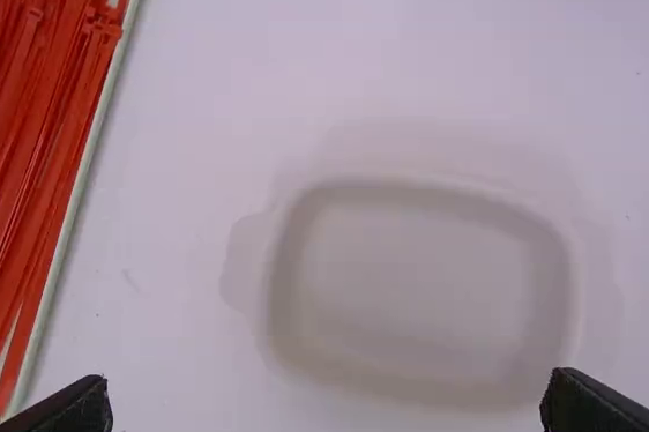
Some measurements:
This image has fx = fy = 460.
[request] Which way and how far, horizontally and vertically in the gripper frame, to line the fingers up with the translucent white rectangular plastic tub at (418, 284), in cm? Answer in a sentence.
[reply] The sideways and vertical offset from the gripper's axis to the translucent white rectangular plastic tub at (418, 284) is 6.1cm right and 9.5cm down.
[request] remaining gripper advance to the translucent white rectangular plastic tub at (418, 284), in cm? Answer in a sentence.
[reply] Projected onto the approach axis, the distance from the fingertips to the translucent white rectangular plastic tub at (418, 284) comes to 19.3cm.
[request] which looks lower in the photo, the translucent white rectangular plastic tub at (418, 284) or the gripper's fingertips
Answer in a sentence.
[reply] In the photo, the gripper's fingertips appear lower than the translucent white rectangular plastic tub at (418, 284).
